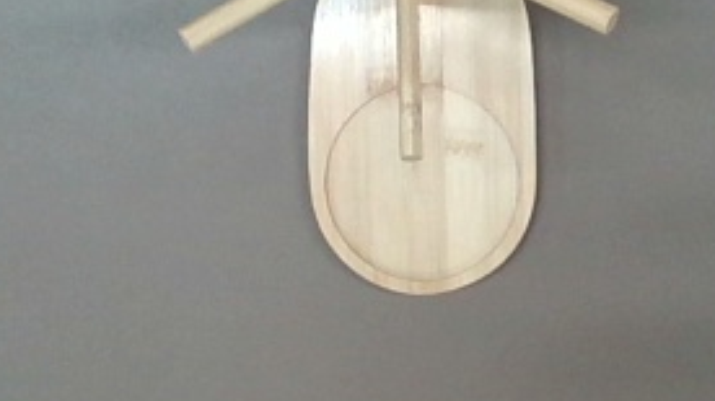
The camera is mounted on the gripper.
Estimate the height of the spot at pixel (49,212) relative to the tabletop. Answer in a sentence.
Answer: Its height is 0.0 cm.
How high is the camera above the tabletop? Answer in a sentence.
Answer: It's 61.9 cm up.
